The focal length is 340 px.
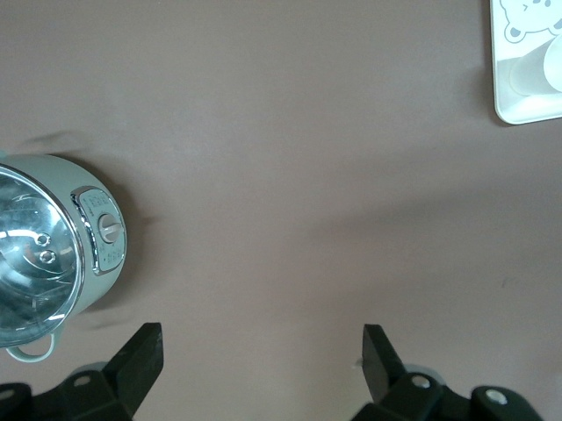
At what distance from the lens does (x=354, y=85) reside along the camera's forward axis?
508 mm

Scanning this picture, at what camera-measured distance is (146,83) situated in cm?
50.8

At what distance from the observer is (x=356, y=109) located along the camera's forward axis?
0.514 metres

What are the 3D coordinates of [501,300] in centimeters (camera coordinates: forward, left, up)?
(57.0, -36.8, -14.6)

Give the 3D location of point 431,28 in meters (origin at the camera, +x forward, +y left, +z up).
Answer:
(0.494, -0.216, 0.273)

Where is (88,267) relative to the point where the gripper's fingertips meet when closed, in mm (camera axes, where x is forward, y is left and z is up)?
(267, 239, -5)

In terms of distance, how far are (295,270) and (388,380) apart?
448 mm

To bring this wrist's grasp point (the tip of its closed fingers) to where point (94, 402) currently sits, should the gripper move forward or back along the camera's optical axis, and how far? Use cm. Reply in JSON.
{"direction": "back", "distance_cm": 7.2}

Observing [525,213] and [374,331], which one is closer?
[374,331]

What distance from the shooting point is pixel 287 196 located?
53.8 centimetres

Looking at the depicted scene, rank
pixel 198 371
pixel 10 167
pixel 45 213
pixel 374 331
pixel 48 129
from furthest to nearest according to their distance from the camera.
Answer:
pixel 198 371 → pixel 48 129 → pixel 45 213 → pixel 10 167 → pixel 374 331

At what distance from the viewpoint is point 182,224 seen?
546 mm

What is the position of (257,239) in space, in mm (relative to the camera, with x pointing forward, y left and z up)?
(551, 42, -41)

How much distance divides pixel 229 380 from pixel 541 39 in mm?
731

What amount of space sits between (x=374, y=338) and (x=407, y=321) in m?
0.493

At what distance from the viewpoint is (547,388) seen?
1.969 ft

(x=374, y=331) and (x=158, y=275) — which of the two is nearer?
(x=374, y=331)

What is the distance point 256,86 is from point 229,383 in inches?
19.80

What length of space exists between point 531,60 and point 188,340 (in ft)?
2.176

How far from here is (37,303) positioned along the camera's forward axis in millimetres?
494

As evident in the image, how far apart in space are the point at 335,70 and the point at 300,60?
5.3 cm

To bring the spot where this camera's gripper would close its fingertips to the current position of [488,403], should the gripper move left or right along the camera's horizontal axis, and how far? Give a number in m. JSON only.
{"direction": "right", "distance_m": 0.067}

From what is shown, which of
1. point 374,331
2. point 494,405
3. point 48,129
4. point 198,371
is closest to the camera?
point 494,405

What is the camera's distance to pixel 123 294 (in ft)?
1.864

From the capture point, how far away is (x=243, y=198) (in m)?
0.539

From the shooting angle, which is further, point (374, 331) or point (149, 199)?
point (149, 199)

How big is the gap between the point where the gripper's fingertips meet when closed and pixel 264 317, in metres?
0.426
